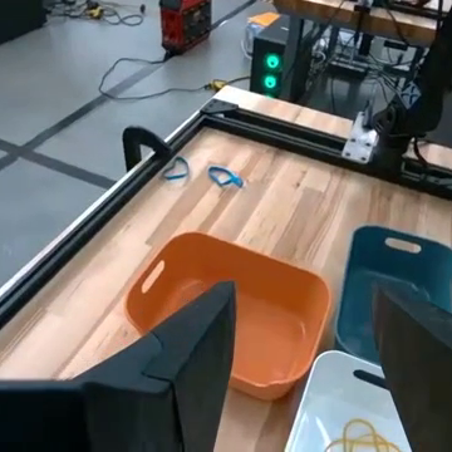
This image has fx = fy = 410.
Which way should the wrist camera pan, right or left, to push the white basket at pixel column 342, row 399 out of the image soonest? left
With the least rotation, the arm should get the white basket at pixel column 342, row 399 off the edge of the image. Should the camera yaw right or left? left
